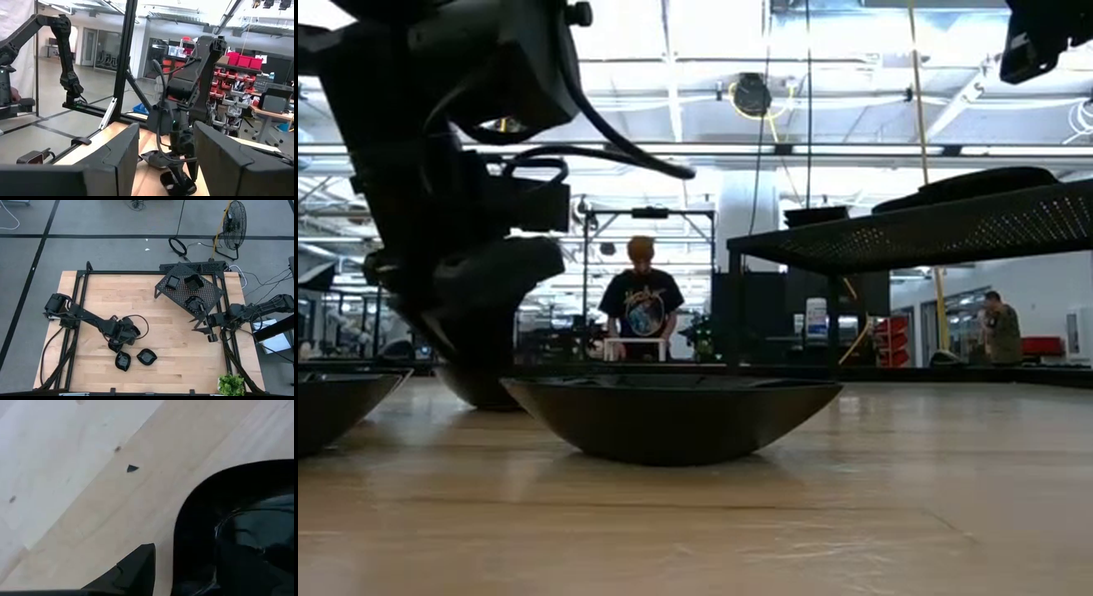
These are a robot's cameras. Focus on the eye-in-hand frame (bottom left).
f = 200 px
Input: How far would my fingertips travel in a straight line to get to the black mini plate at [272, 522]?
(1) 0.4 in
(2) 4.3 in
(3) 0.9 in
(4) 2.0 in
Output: 4
